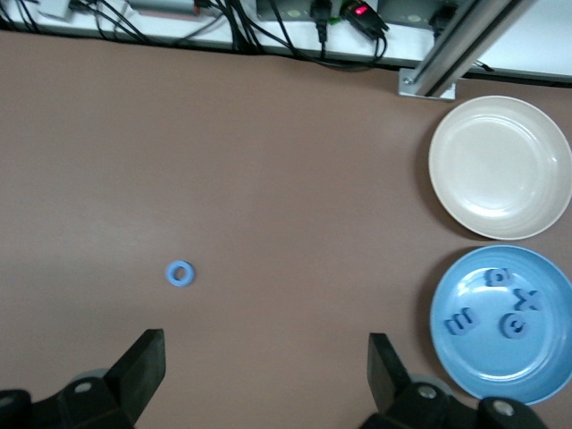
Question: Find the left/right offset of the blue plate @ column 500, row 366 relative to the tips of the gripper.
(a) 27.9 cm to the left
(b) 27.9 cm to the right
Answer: (b) 27.9 cm to the right

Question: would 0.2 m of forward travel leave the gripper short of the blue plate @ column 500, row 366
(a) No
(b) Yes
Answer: (b) Yes

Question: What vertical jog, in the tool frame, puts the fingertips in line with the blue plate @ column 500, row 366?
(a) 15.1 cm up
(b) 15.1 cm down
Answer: (b) 15.1 cm down

